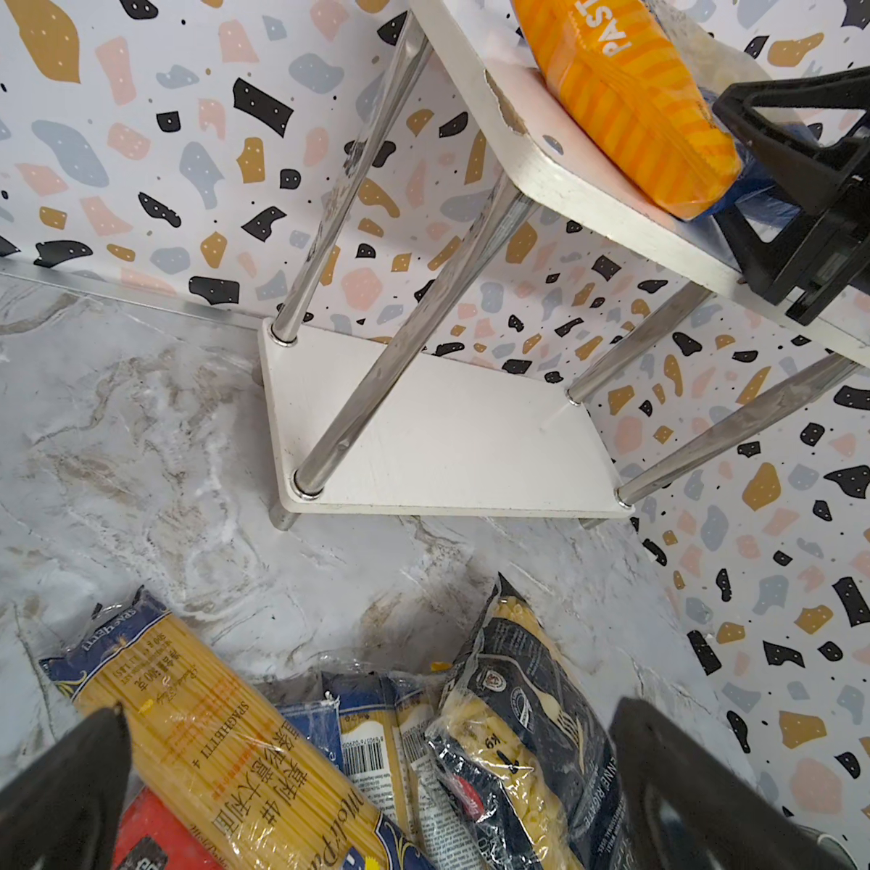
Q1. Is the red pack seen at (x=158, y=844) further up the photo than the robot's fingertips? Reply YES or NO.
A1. NO.

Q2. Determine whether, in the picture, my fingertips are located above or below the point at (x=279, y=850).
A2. The fingertips appear above the point at (x=279, y=850) in the picture.

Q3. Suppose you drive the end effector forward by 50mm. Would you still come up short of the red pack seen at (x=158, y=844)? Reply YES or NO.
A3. YES

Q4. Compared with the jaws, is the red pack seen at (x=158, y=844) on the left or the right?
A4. Easy: left.

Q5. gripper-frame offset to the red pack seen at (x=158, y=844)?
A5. Move 122mm left, 222mm down and 99mm forward.

